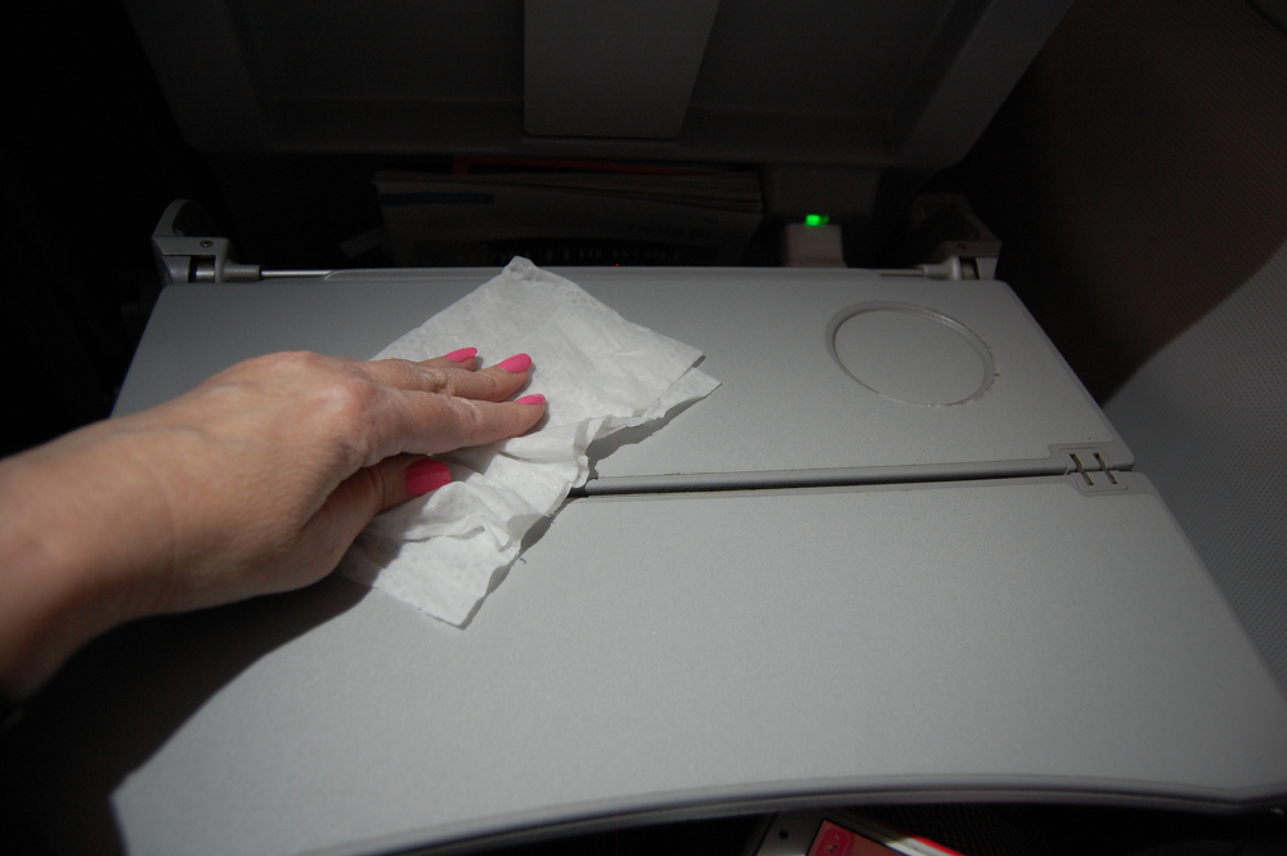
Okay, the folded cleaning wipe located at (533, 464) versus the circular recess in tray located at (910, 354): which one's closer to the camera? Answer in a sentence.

The nearer to the camera, of the folded cleaning wipe located at (533, 464) and the circular recess in tray located at (910, 354), is the folded cleaning wipe.

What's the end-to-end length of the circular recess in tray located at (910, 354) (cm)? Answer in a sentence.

The actual length of the circular recess in tray located at (910, 354) is close to 8.0 centimeters.

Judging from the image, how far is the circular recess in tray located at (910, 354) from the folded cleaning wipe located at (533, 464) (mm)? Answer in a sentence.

Measured in 3D, the distance from the circular recess in tray located at (910, 354) to the folded cleaning wipe located at (533, 464) is 187 millimeters.

